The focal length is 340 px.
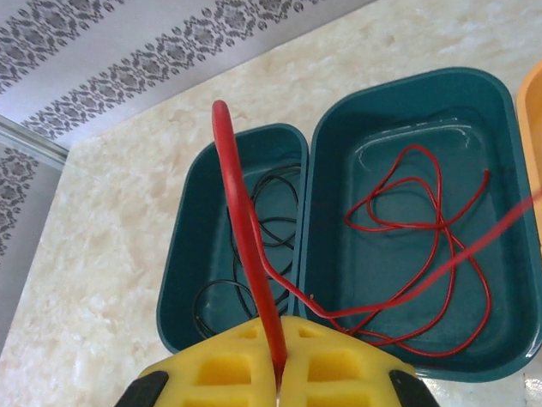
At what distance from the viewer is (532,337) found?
0.626ft

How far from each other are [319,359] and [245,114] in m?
0.469

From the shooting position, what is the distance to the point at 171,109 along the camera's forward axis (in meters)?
0.625

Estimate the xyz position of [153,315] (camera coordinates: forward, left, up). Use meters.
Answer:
(0.445, 0.156, -0.149)

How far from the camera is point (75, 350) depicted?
1.645 ft

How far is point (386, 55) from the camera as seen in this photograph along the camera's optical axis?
0.411 meters

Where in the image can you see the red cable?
[243, 229]

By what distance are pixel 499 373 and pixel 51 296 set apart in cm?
66.4

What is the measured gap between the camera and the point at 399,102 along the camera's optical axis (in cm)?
32.5

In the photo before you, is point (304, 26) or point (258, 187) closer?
point (258, 187)

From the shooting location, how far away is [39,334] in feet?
1.868

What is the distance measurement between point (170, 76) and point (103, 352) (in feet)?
1.494

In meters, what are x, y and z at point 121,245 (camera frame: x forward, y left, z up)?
(0.543, 0.242, -0.067)

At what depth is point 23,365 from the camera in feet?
1.824

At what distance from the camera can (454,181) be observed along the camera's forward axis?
30.9 cm

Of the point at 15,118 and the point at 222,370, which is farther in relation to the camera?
the point at 15,118

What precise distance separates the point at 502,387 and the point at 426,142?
0.217m
